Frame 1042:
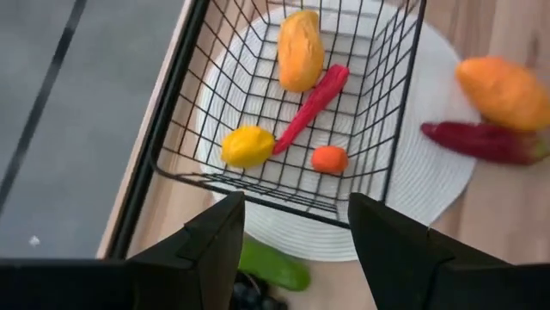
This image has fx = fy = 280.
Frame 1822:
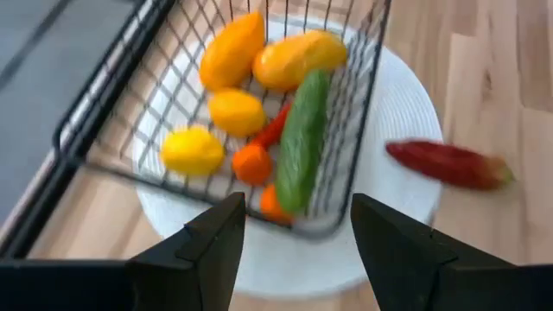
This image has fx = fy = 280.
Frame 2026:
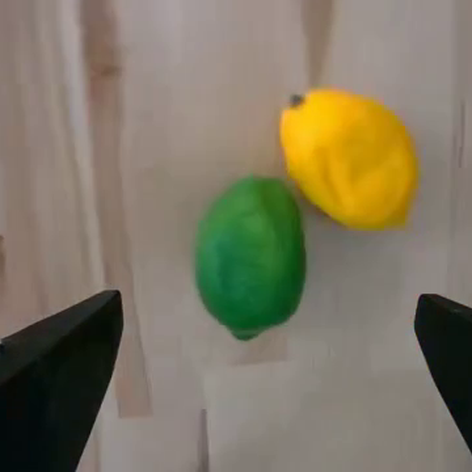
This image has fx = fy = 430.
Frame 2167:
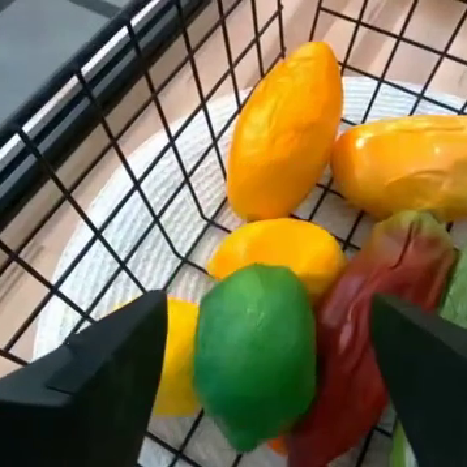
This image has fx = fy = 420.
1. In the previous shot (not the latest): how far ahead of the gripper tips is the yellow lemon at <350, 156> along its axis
0.066 meters
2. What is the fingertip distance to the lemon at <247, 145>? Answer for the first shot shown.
0.235 meters
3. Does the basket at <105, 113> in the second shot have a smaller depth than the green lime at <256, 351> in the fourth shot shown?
Nope
